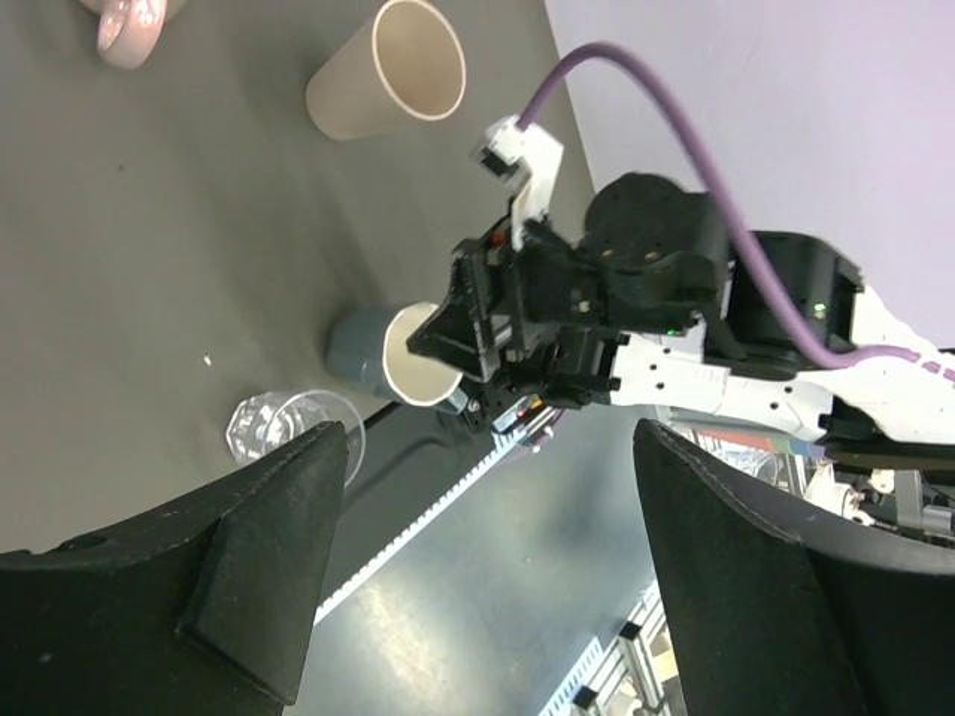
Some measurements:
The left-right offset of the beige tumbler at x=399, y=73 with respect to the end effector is 7.9 centimeters left.
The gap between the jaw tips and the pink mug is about 35.3 centimeters.
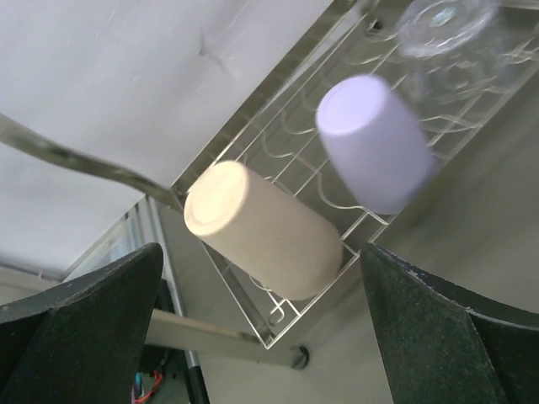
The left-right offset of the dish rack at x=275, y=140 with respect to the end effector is 1.4 centimeters right.
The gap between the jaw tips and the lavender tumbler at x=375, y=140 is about 13.0 centimeters.
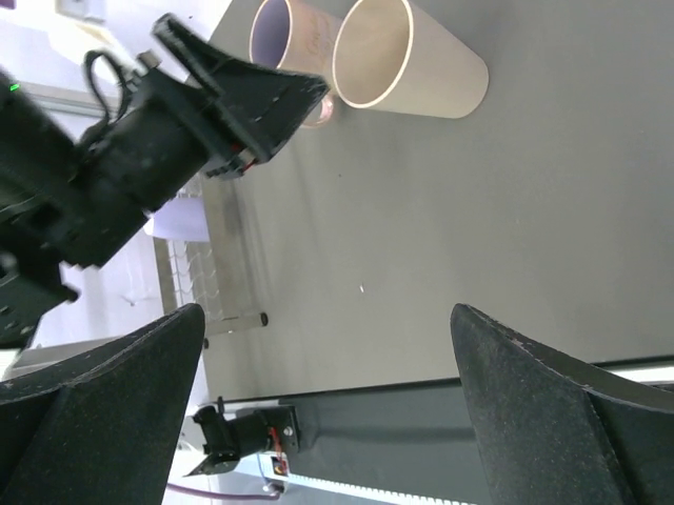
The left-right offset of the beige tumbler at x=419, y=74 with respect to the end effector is 6.6 centimeters right.
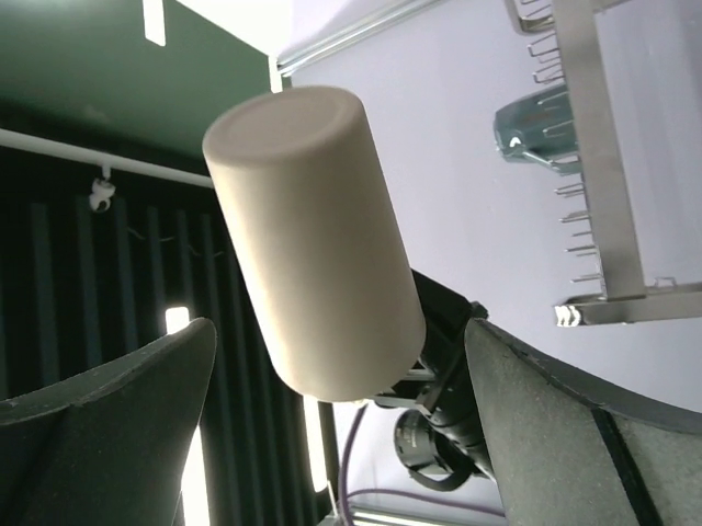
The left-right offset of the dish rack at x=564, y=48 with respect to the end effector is 19.8 centimeters right.
